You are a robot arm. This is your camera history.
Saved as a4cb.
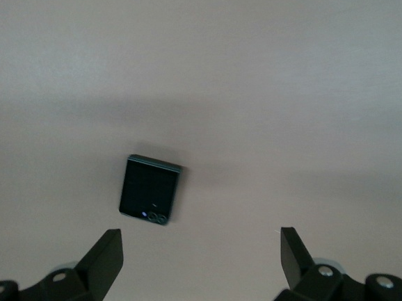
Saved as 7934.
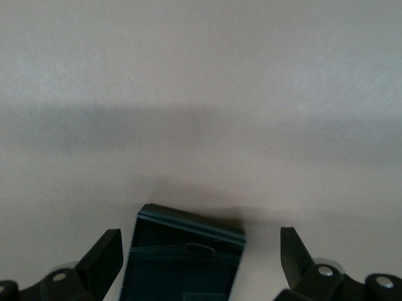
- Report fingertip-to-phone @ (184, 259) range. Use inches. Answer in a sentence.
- The distance from the fingertips to the phone @ (184, 259) is 0.9 in.
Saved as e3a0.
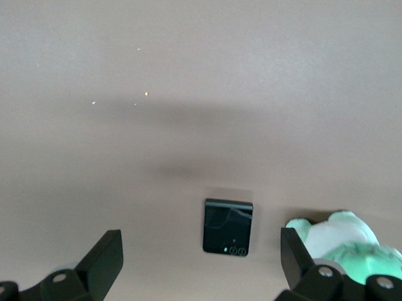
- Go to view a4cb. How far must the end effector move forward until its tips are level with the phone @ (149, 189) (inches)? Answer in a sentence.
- Along where the gripper points, the separation between its tips and the phone @ (149, 189) is 7.5 in.
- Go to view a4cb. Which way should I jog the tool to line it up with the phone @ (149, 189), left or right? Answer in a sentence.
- The phone @ (149, 189) is positioned to the gripper's left.
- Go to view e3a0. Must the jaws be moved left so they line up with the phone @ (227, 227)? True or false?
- false
